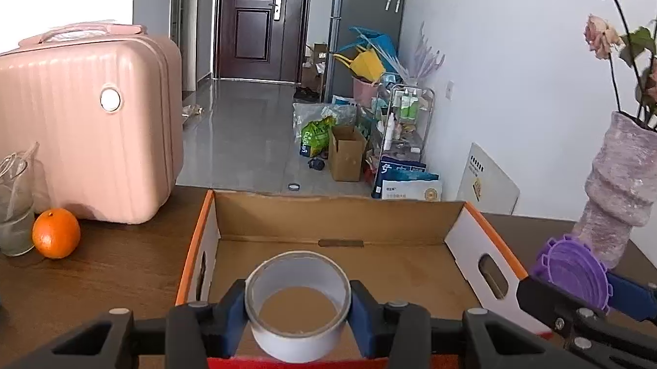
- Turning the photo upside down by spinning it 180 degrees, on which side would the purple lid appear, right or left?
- Left
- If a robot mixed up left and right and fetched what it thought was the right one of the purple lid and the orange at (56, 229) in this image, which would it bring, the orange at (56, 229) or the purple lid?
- The orange
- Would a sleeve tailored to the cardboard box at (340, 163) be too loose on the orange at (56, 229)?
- Yes
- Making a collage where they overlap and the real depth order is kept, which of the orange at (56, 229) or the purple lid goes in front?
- The purple lid
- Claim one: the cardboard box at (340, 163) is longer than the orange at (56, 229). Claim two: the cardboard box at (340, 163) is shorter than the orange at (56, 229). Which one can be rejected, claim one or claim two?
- Claim two
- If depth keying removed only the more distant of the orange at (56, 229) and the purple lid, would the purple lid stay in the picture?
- Yes
